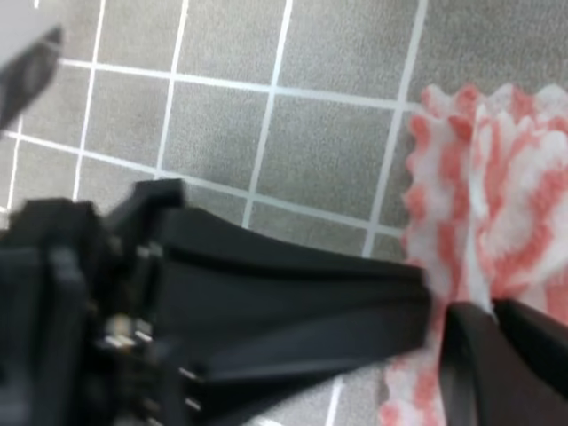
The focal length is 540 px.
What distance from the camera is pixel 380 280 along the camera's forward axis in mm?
130

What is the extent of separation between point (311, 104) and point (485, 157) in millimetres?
62

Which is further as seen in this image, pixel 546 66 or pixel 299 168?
pixel 299 168

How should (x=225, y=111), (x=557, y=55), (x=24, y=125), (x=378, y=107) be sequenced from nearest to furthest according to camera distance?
(x=557, y=55) < (x=378, y=107) < (x=225, y=111) < (x=24, y=125)

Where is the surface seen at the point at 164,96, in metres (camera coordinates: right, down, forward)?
(-0.044, -0.052, 0.215)

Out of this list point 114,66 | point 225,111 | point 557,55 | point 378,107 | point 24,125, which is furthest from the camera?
point 24,125

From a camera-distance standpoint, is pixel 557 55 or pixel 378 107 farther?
pixel 378 107

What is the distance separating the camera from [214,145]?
0.664 feet

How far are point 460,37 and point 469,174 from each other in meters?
0.041

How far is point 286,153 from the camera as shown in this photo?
18.6cm

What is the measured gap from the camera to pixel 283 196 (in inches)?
7.36

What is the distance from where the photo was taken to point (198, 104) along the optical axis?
206 millimetres

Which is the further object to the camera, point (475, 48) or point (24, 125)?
point (24, 125)

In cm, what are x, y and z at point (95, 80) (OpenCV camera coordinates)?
(-7.8, -6.4, 23.6)

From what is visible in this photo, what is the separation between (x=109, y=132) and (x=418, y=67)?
0.439ft

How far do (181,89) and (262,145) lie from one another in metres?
0.044

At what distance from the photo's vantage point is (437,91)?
0.158 metres

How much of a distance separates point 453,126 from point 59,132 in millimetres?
178

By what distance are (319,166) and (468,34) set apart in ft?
0.190

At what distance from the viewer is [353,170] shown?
0.567 ft

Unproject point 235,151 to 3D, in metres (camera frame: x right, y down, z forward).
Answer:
(-0.014, -0.028, 0.197)

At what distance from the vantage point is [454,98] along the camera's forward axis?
15.5 cm

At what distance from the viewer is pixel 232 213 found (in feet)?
0.652
